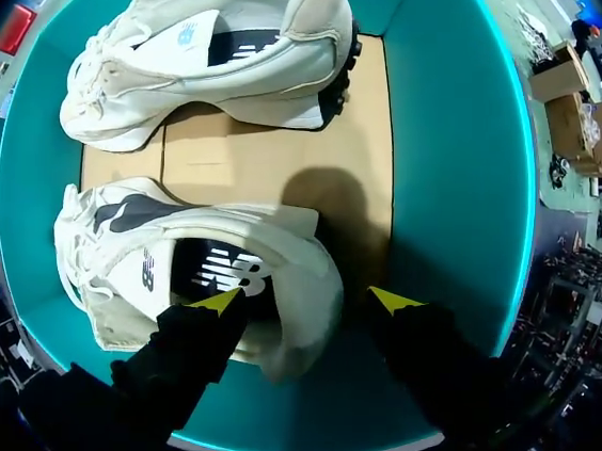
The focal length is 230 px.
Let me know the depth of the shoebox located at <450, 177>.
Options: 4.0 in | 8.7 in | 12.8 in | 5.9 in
4.0 in
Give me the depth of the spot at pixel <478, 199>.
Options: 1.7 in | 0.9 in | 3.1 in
3.1 in
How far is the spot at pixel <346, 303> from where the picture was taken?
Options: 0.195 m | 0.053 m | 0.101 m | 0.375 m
0.195 m
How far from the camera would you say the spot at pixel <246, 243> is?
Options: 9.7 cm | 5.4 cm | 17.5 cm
9.7 cm
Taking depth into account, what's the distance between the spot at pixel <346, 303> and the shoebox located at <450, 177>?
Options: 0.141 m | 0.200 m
0.141 m
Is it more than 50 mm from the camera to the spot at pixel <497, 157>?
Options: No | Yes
Yes
